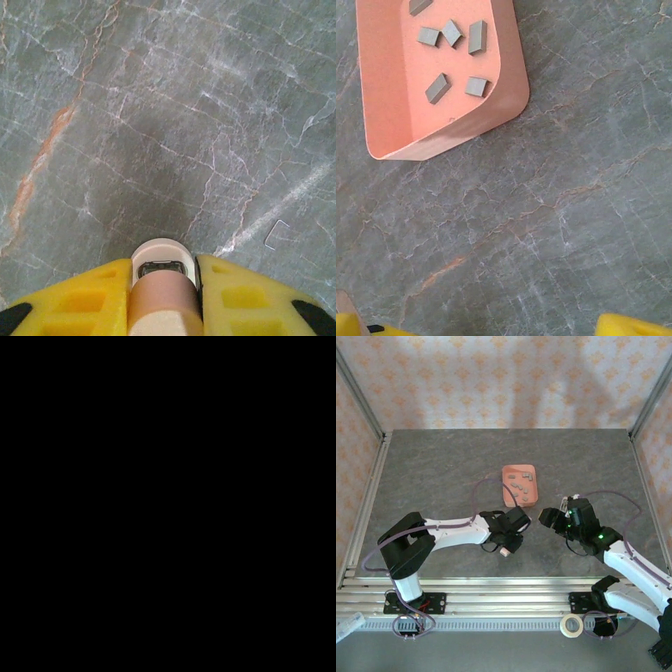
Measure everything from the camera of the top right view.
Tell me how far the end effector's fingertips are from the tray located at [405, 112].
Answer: Approx. 23.8 centimetres
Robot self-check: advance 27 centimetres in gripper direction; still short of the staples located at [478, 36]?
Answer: No
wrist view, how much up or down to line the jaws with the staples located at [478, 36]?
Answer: Up 7.5 centimetres
